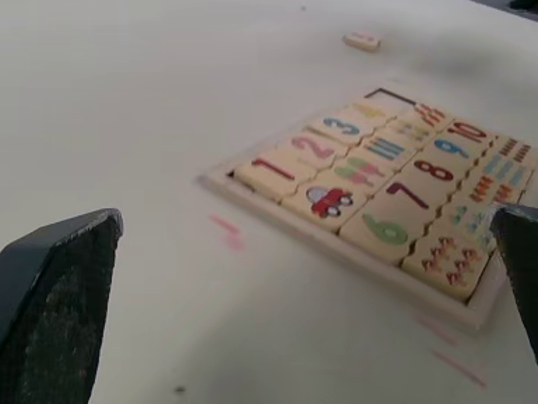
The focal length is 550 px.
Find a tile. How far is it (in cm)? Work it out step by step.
Position in the image: (322, 202)
Edges: (299, 186), (351, 216)
Size in pixels = √((351 - 299)² + (216 - 186)²) = 60 px
True size ≈ 2.7 cm
Distance from the camera = focal length · true size / size in pixels = 550 · 2.7 / 60 = 24.8 cm
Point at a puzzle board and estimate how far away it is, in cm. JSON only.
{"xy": [390, 181], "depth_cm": 27.2}
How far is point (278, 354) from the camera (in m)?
0.168
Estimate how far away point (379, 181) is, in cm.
26.8
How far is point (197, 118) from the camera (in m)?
0.290
